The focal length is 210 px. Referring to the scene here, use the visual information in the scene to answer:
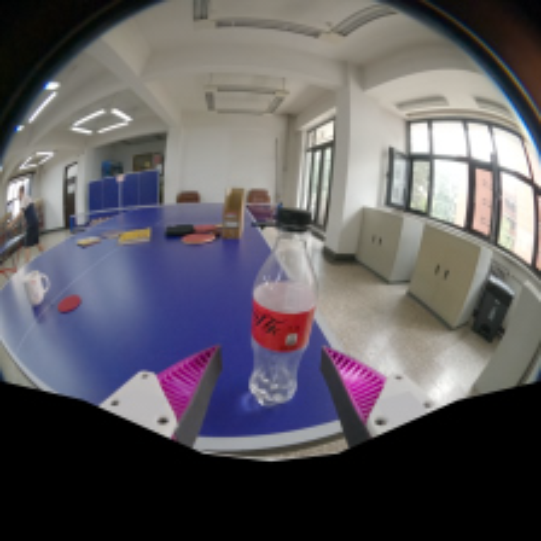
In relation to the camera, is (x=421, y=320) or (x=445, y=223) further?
(x=445, y=223)

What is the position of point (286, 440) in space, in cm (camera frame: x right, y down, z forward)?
(1.8, 20.3, 18.7)

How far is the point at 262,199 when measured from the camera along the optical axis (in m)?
6.315

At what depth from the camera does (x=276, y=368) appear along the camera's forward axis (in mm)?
205

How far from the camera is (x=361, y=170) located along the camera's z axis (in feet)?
9.344

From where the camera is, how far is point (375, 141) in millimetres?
2685

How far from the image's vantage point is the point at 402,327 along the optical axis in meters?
1.676

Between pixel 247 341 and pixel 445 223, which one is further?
pixel 445 223

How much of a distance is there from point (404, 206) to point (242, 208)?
371.8 cm

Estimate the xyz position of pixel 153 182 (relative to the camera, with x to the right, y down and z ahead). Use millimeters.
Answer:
(-3658, -2727, 5423)

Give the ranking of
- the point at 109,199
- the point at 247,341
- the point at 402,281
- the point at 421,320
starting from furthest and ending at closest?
the point at 109,199, the point at 402,281, the point at 421,320, the point at 247,341

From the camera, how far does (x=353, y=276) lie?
9.208 ft

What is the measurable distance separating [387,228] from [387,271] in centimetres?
60.5

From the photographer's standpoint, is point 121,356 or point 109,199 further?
point 109,199

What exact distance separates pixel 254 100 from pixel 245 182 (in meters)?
2.710

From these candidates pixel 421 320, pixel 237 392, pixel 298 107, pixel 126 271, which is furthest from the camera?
pixel 298 107

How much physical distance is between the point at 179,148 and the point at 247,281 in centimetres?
650.3

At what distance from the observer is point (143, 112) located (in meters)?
4.026

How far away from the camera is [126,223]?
1.417 metres

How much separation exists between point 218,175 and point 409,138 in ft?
17.771

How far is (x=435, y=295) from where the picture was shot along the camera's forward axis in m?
1.835

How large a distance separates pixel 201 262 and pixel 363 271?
9.193 feet

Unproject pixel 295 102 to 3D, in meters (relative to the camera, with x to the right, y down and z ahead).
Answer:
(0.698, -4.656, 4.452)
